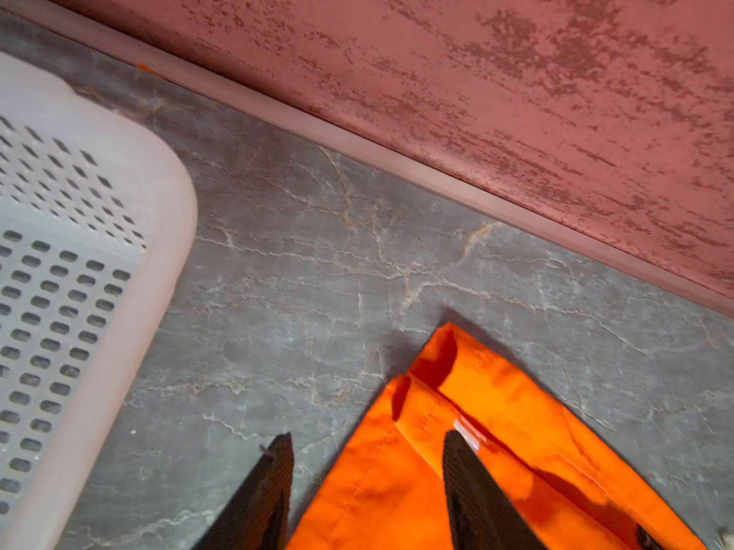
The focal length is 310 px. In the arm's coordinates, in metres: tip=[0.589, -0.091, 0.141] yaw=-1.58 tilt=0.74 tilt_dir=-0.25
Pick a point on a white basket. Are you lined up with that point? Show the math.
White basket: at (63, 211)
Spot straight below the gripper: (326, 398)
Gap right in the image ≈ -0.153 m
Gap up in the image ≈ 0.102 m
Image right, in the arm's axes = (cos(yaw), sin(yaw)) = (cos(-1.58), sin(-1.58)) = (-0.009, -1.000)
Image up, in the arm's axes = (-sin(yaw), cos(yaw)) = (1.000, -0.009)
Move = gap right · image right + gap up · image up = -0.153 · (-0.009, -1.000) + 0.102 · (1.000, -0.009) = (0.103, 0.152) m
New position = tip + move = (0.589, -0.091) + (0.103, 0.152) = (0.692, 0.061) m
Length of the move = √(0.103² + 0.152²) = 0.184 m
Lined up (within 0.02 m)? 0.184 ≥ 0.02, so no
